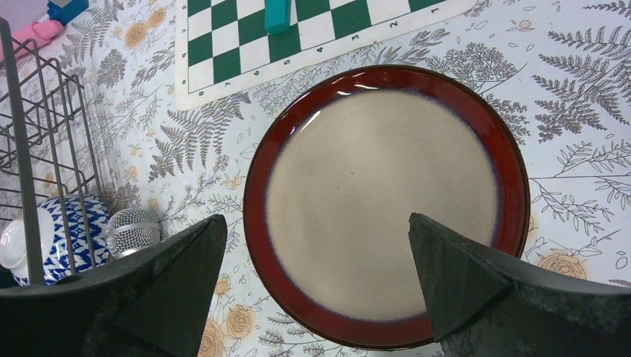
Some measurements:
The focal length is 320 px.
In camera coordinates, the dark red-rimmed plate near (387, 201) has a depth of 9 in.
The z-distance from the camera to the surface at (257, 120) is 13 in.
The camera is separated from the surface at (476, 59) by 10 in.
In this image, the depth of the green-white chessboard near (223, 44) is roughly 15 in.
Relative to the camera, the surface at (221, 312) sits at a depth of 12 in.
